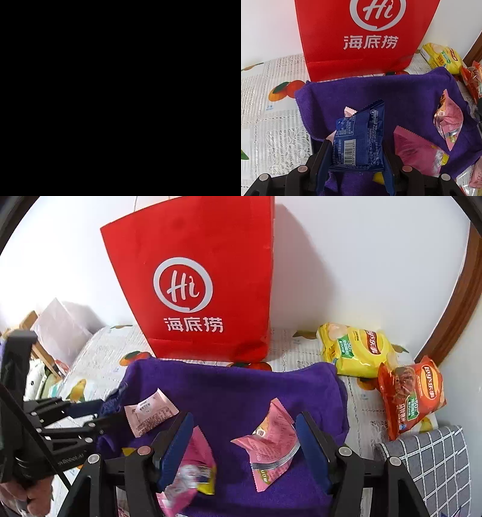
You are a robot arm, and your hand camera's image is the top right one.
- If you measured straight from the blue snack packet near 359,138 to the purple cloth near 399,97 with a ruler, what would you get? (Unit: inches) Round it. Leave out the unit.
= 7
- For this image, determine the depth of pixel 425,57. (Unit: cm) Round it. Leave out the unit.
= 37
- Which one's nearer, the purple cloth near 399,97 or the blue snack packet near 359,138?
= blue snack packet
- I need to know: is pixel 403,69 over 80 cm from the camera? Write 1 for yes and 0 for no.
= 0
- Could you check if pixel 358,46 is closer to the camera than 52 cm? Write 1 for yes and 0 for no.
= 1
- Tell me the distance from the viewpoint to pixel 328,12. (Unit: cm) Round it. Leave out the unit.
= 15
